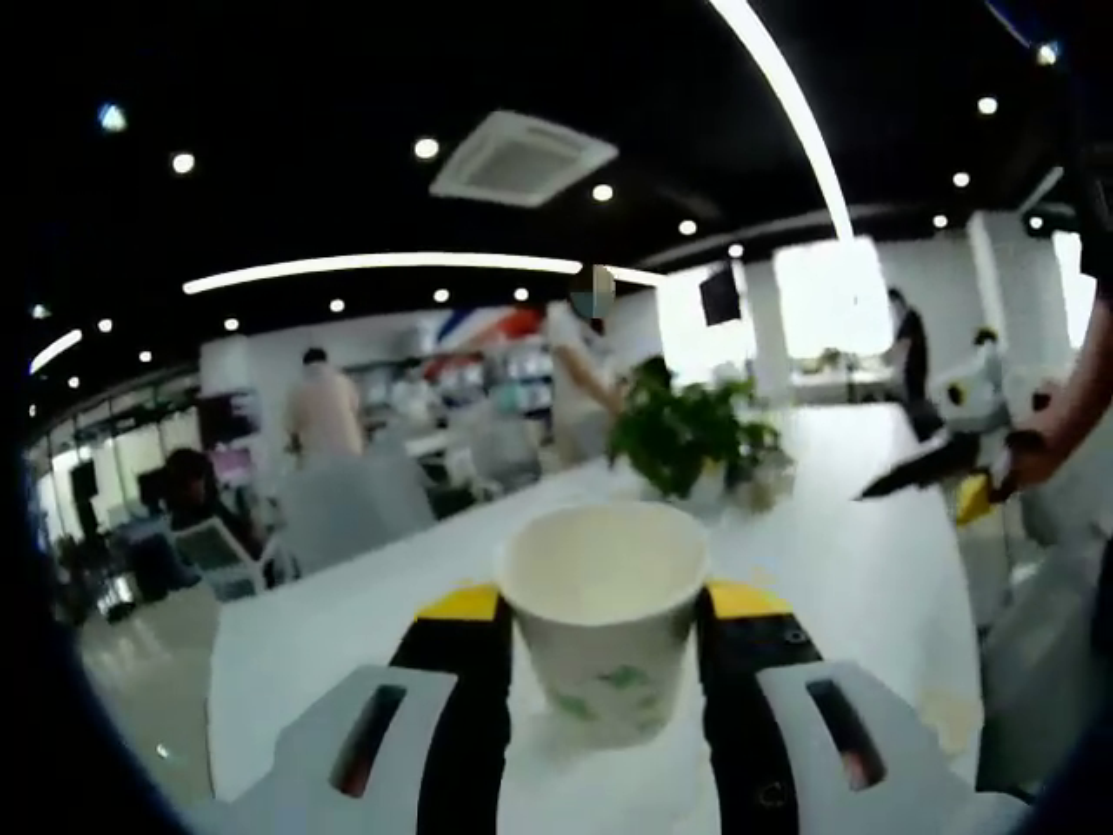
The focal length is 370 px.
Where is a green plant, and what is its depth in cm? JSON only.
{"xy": [670, 434], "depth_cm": 71.1}
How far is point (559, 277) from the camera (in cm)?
616.0
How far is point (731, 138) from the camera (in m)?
2.231
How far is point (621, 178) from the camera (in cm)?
288.5
